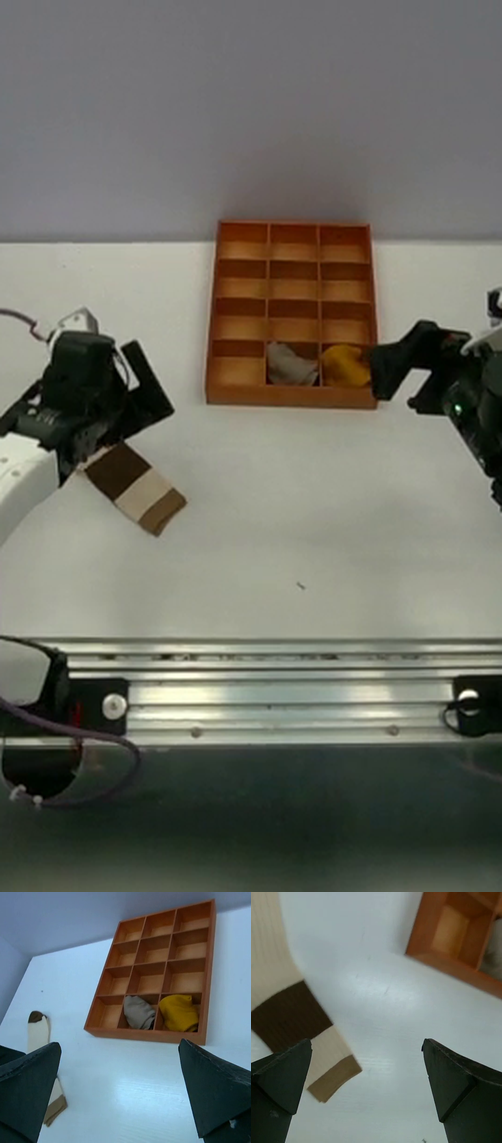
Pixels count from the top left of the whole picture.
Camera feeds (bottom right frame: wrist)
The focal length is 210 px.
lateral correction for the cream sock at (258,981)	left: 12.2 cm
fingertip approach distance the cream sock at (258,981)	9.3 cm
